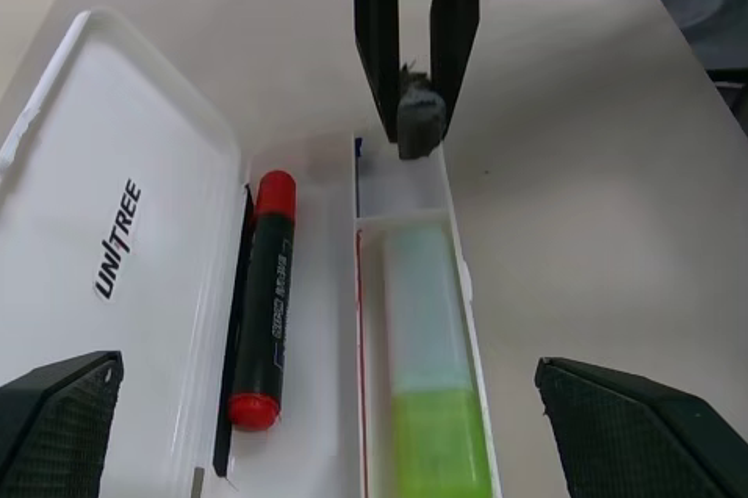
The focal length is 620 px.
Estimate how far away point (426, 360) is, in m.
0.216
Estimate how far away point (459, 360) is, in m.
0.214
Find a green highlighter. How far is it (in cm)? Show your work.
Pixel: (438, 439)
Endpoints: (390, 371), (470, 367)
Size in the image = sqrt((470 - 390)^2 + (371 - 367)^2) = 80 px
Physical size ≈ 2.7 cm
Depth = focal length * physical size / size in the image = 620 * 2.7 / 80 = 20.9 cm
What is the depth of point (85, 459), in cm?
8.5
